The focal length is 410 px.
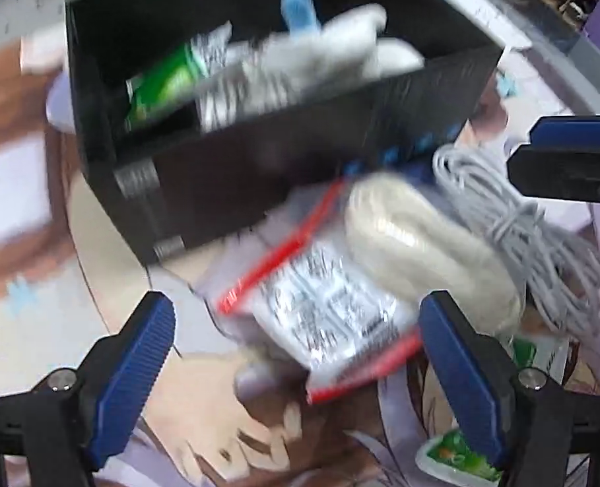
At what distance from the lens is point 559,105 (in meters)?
0.244

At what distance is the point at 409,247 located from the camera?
152 mm

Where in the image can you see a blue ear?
(300, 9)

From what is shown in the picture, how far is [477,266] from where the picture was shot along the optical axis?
151 mm

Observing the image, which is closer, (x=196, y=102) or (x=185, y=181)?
(x=185, y=181)

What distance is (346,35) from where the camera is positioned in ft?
0.461

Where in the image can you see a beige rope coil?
(427,239)

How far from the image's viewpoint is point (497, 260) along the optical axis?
0.153 metres

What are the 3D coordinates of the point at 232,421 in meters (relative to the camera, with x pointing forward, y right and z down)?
(0.148, -0.026, 0.071)

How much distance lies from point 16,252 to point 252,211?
0.123 m

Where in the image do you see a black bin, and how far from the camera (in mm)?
[274, 154], 141 mm

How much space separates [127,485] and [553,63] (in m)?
0.399

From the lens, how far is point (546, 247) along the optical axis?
174 millimetres

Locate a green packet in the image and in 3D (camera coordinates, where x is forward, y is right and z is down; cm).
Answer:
[459, 456], at (13.1, 6.0, 8.3)

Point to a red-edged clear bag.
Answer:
(326, 311)

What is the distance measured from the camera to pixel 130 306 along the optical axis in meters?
0.163

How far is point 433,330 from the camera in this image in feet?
0.357

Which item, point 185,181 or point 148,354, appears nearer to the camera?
point 148,354

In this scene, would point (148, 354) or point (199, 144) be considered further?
point (199, 144)

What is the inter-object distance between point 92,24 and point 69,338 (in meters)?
0.151

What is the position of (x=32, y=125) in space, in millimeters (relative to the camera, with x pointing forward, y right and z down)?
(201, -164, -67)

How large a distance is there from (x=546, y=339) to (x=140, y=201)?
0.188 metres

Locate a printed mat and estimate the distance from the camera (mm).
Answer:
(234, 476), 138 mm
